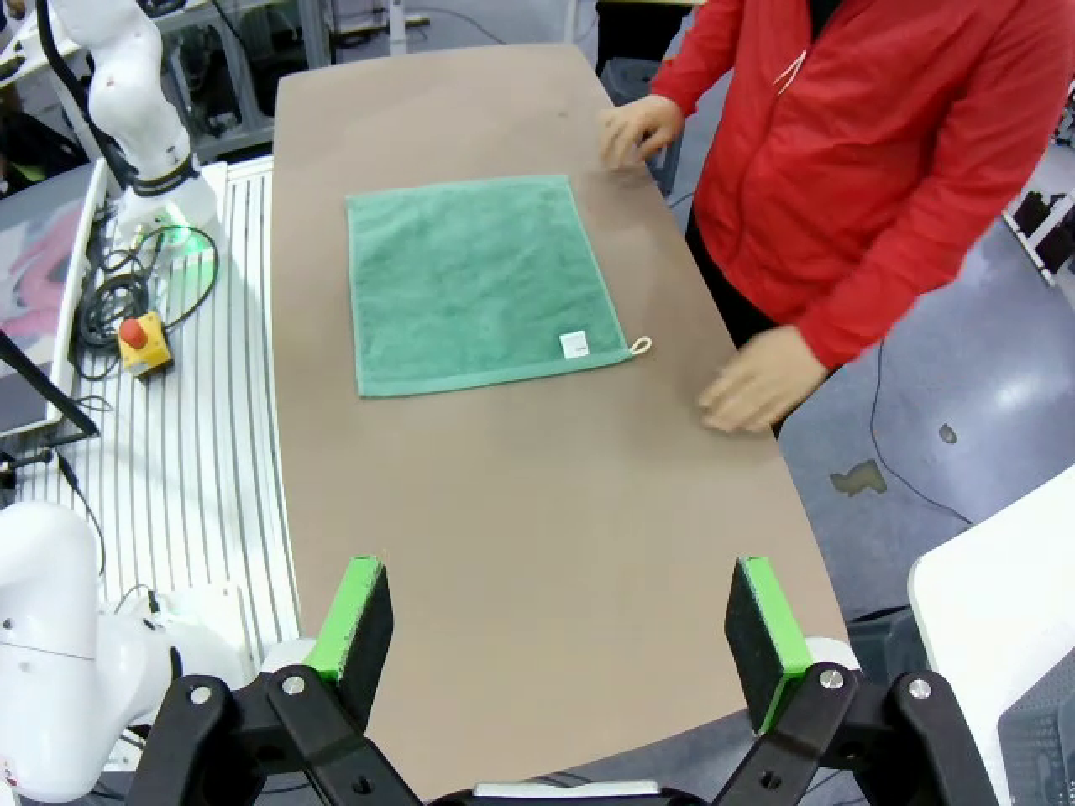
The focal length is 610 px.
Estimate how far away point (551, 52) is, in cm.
105.9
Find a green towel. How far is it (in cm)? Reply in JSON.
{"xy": [472, 272], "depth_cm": 79.9}
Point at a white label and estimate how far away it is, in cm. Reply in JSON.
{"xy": [573, 343], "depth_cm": 76.7}
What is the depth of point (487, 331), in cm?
76.1
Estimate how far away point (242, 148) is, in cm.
201.4
